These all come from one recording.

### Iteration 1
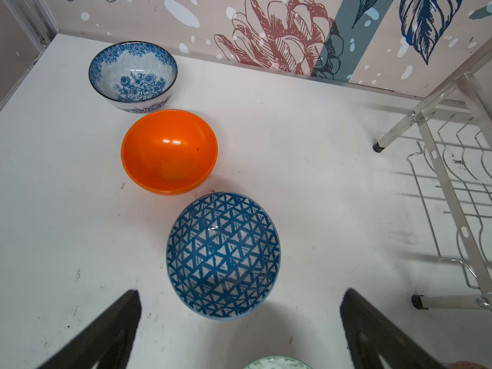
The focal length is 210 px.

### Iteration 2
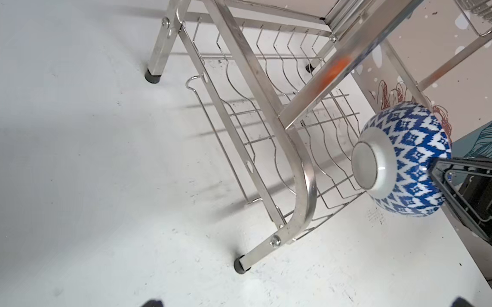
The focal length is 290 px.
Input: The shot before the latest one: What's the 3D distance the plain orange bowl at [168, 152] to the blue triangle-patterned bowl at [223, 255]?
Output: It's about 15.1 cm.
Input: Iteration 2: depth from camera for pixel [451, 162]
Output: It's 22.3 cm away.
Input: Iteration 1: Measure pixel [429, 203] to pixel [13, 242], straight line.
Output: About 58.1 cm, straight-line.
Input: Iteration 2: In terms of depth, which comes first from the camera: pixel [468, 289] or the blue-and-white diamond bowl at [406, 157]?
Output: Closer: the blue-and-white diamond bowl at [406, 157]
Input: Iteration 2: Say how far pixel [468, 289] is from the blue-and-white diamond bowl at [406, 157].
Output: approx 44.6 cm
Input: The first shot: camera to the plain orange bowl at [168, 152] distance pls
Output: Its depth is about 28.6 cm.
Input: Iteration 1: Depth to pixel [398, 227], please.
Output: Maybe 32.3 cm.
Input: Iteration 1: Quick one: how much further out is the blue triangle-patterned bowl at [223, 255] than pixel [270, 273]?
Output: Approximately 3.7 cm.
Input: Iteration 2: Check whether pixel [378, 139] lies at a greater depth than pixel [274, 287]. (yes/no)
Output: No.
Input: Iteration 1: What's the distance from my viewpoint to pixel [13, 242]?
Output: 23.0 cm.
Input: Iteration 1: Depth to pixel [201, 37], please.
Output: 40.8 cm from the camera.
